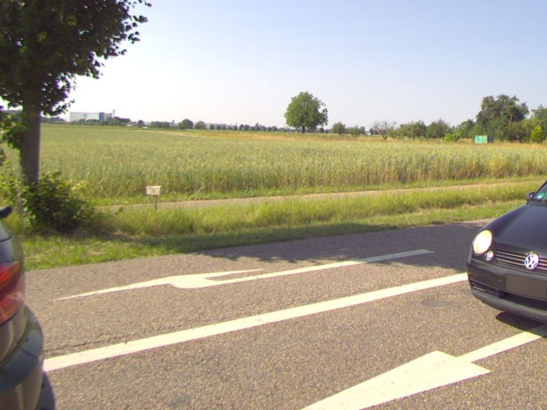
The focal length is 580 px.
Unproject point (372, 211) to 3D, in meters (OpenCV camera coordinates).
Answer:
(2.28, 0.15, 13.17)

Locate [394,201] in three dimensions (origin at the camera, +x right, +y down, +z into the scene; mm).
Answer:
(2957, -64, 13910)

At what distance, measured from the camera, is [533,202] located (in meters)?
5.11

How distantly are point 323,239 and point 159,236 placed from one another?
9.20 feet

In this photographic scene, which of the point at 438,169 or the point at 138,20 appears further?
the point at 438,169

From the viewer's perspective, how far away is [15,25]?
838cm

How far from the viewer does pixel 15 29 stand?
8.31 metres

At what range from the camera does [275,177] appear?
1823 cm

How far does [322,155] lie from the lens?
943 inches

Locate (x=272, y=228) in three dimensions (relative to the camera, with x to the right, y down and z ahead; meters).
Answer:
(0.01, 0.39, 10.11)

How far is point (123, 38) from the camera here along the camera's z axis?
392 inches

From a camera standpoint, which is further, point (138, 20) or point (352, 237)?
point (138, 20)

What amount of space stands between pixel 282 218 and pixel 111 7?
4974 millimetres

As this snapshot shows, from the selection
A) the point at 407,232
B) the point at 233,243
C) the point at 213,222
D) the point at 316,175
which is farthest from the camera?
the point at 316,175

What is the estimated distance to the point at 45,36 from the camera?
834 cm

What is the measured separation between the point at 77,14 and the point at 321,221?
5703 mm

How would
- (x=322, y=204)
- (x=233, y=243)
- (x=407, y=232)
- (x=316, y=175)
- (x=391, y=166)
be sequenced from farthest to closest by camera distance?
(x=391, y=166) → (x=316, y=175) → (x=322, y=204) → (x=407, y=232) → (x=233, y=243)

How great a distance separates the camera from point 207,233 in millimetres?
10727

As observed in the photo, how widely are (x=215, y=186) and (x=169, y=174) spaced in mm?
1356

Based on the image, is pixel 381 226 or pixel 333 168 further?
pixel 333 168

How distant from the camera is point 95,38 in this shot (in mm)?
9005

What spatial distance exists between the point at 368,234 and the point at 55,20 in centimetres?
556

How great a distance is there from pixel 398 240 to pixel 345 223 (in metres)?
2.01
